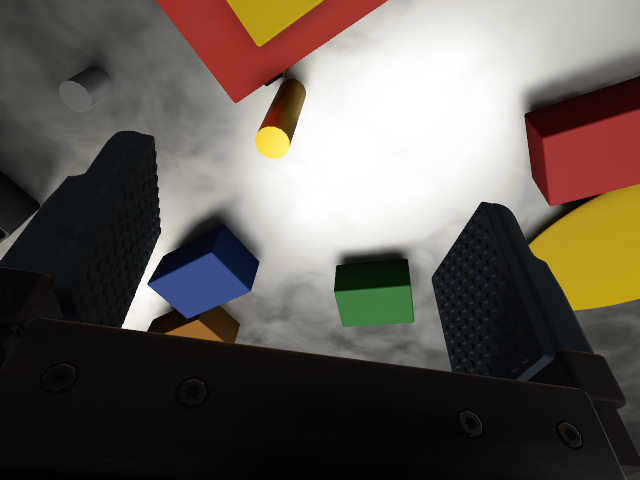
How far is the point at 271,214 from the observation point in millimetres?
405

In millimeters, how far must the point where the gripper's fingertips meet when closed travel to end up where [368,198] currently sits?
258

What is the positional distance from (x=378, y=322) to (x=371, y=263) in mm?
62

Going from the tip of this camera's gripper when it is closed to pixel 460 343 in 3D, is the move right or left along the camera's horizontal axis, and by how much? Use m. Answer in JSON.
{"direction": "right", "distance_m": 0.044}

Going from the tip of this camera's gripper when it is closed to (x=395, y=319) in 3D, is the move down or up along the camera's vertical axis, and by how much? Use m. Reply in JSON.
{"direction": "down", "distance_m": 0.089}

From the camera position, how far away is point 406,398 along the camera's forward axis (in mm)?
66

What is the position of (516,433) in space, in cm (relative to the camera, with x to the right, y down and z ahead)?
(3.1, 3.1, 6.6)

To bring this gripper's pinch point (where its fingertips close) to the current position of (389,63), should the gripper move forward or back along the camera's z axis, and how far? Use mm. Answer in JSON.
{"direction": "forward", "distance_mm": 177}

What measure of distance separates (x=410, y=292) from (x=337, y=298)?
2.81 inches

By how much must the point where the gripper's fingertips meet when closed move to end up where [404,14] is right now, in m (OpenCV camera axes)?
(0.060, -0.149, 0.156)

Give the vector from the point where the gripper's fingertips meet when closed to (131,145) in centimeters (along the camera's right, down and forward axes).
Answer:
(-4.6, -1.7, -2.7)

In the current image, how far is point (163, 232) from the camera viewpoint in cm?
43.1

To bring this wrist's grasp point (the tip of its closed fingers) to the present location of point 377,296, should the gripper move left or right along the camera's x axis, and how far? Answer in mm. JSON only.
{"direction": "right", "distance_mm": 58}

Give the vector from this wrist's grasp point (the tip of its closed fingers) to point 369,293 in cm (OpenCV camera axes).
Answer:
(5.0, 5.9, 27.3)

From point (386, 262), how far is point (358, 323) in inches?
2.78

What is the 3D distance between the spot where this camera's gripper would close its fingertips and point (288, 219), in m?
0.277

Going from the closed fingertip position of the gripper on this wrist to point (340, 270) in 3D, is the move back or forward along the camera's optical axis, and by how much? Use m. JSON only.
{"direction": "forward", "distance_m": 0.298}

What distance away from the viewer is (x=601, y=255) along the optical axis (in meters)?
0.382

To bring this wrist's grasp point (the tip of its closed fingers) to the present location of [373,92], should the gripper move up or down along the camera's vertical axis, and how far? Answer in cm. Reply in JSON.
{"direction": "up", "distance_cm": 10.8}

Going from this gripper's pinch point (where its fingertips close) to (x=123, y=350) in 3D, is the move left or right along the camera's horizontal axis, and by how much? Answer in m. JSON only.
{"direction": "left", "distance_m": 0.027}
